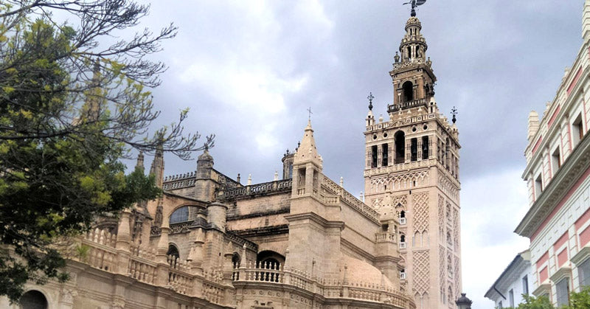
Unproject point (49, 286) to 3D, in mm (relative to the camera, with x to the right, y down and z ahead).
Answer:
(-7045, 3793, 19391)

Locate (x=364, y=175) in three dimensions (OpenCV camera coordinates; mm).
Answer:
(5892, 1808, 57062)

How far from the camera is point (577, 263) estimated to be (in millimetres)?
16656

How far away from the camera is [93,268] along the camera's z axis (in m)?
20.9

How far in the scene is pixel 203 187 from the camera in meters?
39.6

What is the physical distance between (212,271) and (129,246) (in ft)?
21.8

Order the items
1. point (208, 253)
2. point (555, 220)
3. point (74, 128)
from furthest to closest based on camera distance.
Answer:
point (208, 253) > point (555, 220) > point (74, 128)

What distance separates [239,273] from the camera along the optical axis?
2977 centimetres

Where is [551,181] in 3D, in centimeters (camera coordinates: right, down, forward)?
(694, 72, 1827)

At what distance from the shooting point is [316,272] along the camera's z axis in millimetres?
32500

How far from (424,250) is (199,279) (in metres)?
29.8

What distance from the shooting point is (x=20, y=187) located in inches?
443

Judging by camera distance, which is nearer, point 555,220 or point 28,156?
point 28,156

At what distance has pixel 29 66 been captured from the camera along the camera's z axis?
10727mm

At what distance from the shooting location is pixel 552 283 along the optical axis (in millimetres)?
19359

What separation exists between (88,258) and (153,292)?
338 centimetres

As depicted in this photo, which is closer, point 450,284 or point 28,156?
point 28,156

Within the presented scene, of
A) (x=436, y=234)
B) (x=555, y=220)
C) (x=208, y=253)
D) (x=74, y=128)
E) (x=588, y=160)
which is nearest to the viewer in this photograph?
(x=74, y=128)

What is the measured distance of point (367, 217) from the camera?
39375 millimetres

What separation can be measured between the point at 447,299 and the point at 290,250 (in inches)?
939

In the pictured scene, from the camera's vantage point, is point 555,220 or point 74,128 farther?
point 555,220

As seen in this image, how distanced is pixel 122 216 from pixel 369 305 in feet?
47.3

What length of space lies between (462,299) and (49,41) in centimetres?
1081
